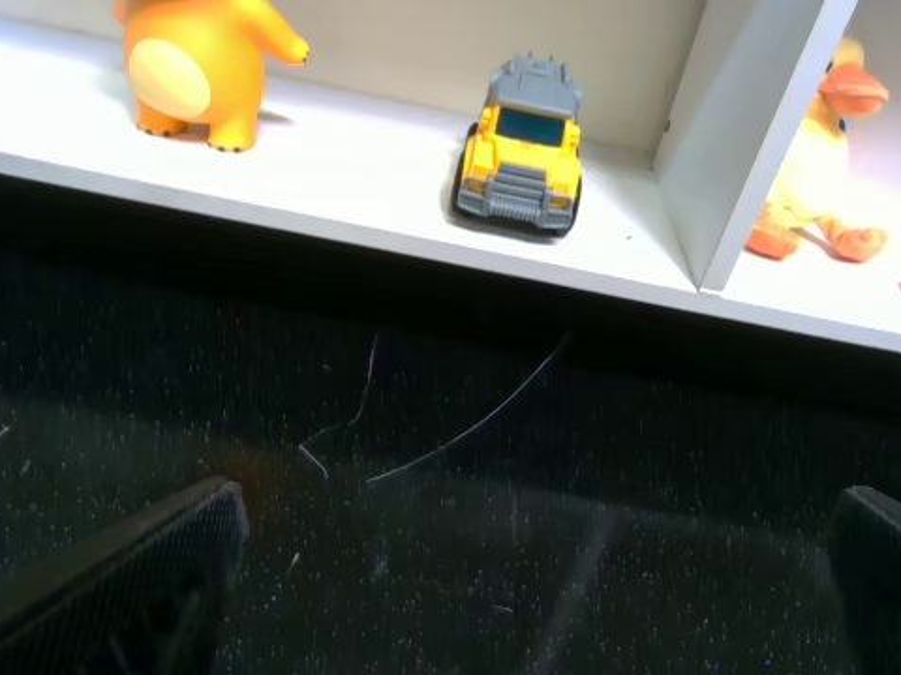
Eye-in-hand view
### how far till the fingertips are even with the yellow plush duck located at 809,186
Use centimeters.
The forward offset of the yellow plush duck located at 809,186 from the gripper's fingertips along the tool axis is 28.7 cm.

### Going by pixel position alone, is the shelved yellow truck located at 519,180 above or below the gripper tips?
In the image, the shelved yellow truck located at 519,180 is above the gripper tips.

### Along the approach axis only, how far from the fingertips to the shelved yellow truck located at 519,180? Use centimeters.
Measured along the approach axis, the fingertips are short of the shelved yellow truck located at 519,180 by 21.1 cm.

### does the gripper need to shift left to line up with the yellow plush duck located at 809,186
No.

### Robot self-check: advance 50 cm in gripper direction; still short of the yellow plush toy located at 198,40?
No.

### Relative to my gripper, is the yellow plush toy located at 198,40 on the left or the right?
To grasp the yellow plush toy located at 198,40, the jaws have to slide left.

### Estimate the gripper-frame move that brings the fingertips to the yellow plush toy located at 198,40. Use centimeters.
In the end effector's own frame, reaching the yellow plush toy located at 198,40 takes a move of 15.8 cm to the left, 7.3 cm up and 23.8 cm forward.

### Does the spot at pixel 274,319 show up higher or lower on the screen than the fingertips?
The spot at pixel 274,319 is higher in the photo.

